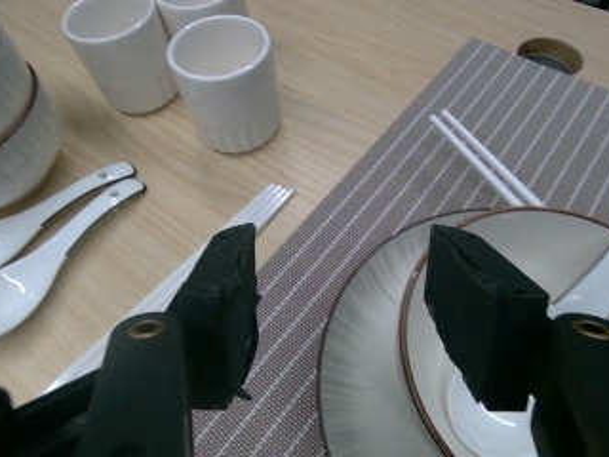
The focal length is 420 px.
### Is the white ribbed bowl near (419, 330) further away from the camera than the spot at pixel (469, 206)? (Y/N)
N

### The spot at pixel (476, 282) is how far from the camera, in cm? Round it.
8 cm

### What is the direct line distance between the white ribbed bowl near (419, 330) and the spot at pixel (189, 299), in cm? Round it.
12 cm

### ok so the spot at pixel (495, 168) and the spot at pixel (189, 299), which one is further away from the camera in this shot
the spot at pixel (495, 168)

